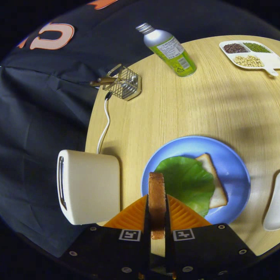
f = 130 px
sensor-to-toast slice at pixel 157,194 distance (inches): 4
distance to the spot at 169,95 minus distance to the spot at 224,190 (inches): 6
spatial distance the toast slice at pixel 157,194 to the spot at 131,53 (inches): 27
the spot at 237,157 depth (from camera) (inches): 6
